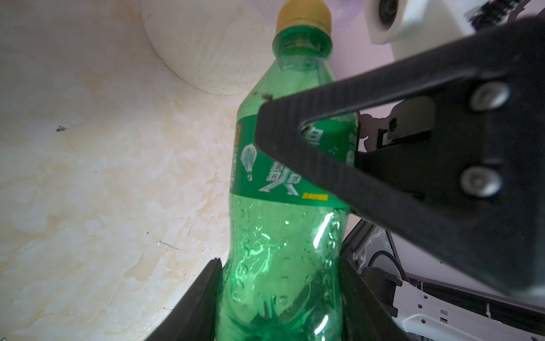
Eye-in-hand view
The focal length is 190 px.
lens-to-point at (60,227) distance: 9 inches
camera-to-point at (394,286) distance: 14 inches
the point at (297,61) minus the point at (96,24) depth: -7 inches
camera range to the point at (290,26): 4 inches
